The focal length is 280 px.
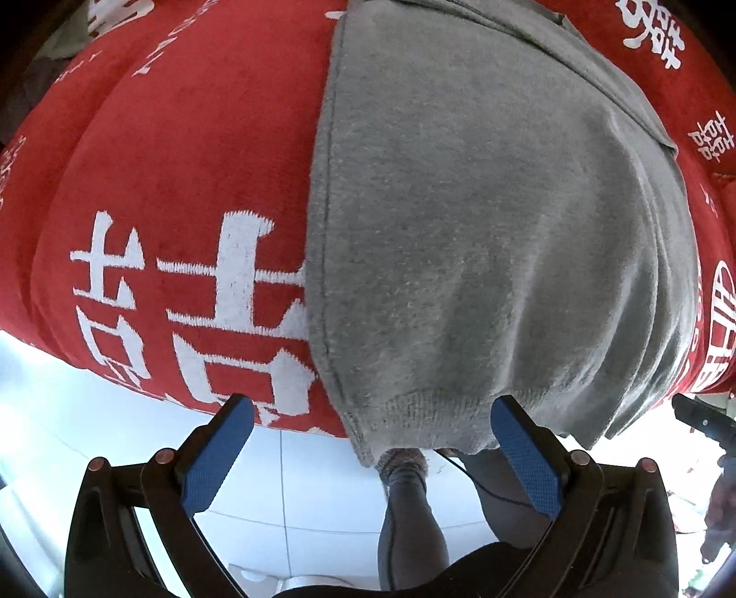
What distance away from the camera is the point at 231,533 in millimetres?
620

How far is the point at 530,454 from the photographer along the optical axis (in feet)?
0.239

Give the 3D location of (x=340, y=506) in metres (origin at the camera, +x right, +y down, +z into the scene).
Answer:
(-0.082, 0.551, 0.668)

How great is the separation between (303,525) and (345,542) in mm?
142

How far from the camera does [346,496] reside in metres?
0.673

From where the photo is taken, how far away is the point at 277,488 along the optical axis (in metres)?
0.651

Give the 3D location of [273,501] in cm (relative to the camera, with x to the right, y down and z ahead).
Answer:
(-27.5, 53.9, 64.7)

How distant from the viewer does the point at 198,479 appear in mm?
62

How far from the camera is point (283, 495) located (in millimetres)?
653

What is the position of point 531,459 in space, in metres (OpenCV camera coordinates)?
(0.052, 0.047, 0.071)

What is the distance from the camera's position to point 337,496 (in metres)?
0.670

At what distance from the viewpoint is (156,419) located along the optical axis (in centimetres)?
64.7

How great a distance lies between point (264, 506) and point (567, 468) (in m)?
0.861

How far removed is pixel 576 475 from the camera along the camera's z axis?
54 millimetres
